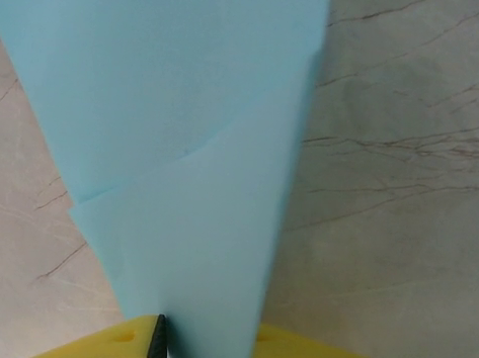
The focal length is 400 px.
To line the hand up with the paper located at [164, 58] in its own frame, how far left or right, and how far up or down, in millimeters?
Left 6 mm / up 58 mm.
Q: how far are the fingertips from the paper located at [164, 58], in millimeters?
65 mm.
